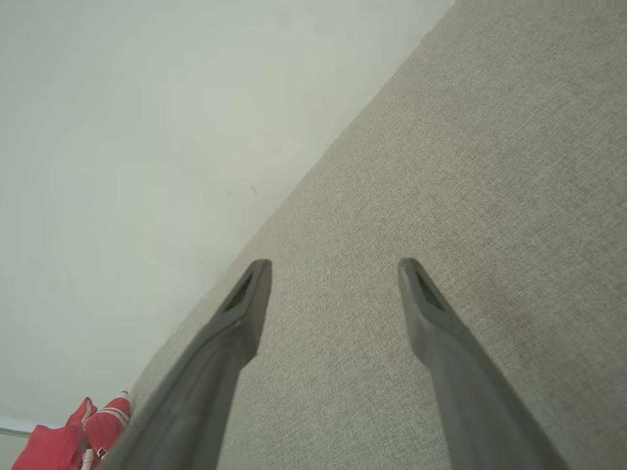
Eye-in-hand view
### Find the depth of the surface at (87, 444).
~45.8 cm

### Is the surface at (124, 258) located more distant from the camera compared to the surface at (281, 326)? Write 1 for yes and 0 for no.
1

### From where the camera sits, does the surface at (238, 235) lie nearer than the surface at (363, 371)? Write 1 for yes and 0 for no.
0

